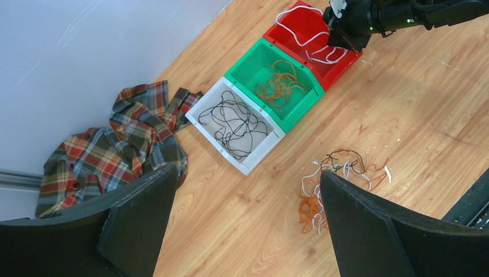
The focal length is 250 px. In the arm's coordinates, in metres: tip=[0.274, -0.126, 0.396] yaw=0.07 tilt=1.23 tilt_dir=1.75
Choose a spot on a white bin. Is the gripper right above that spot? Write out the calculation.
White bin: at (265, 142)
Going straight down, the gripper lands at: (304, 212)
Error right in the image: about -0.068 m
Error up in the image: about 0.134 m
Image right, in the arm's axes = (cos(yaw), sin(yaw)) = (cos(0.07), sin(0.07)) = (0.998, 0.070)
Image up, in the arm's axes = (-sin(yaw), cos(yaw)) = (-0.070, 0.998)
Move = error right * image right + error up * image up = -0.068 * (0.998, 0.070) + 0.134 * (-0.070, 0.998) = (-0.077, 0.129) m
New position = tip + move = (0.274, -0.126) + (-0.077, 0.129) = (0.197, 0.003) m
Length of the move = sqrt((-0.077)^2 + 0.129^2) = 0.150 m
Lined up (within 0.02 m)? 0.150 >= 0.02, so no
